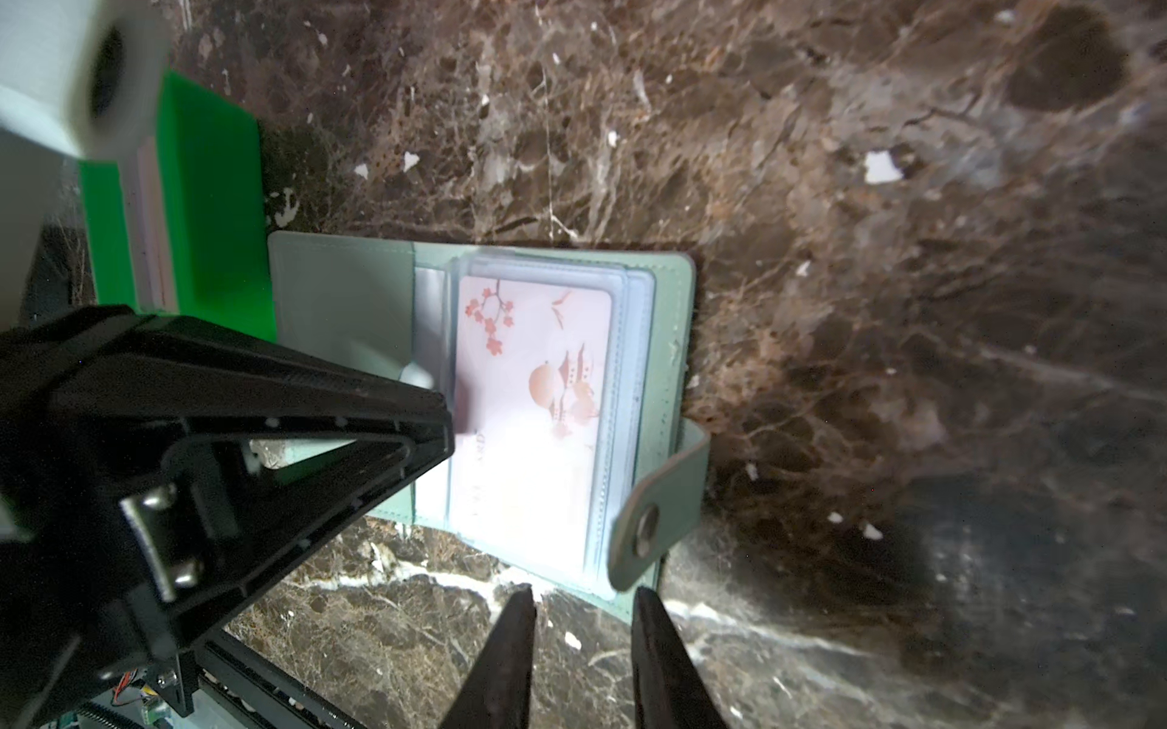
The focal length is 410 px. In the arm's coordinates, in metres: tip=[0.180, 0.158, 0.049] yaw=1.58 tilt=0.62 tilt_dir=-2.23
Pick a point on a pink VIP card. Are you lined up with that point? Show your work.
Pink VIP card: at (532, 330)
Where the gripper would land if it went straight down: (637, 536)
Error right in the image ≈ -0.031 m
Error up in the image ≈ 0.061 m
Image right, in the arm's axes = (cos(yaw), sin(yaw)) = (cos(1.58), sin(1.58)) = (-0.009, 1.000)
Image up, in the arm's axes = (-sin(yaw), cos(yaw)) = (-1.000, -0.009)
Move = error right × image right + error up × image up = -0.031 × (-0.009, 1.000) + 0.061 × (-1.000, -0.009) = (-0.061, -0.032) m
Goal = tip + move = (0.180, 0.158) + (-0.061, -0.032) = (0.119, 0.126) m
Length of the move = √((-0.061)² + (-0.032)²) = 0.069 m
Lined up (within 0.02 m)? 0.069 ≥ 0.02, so no
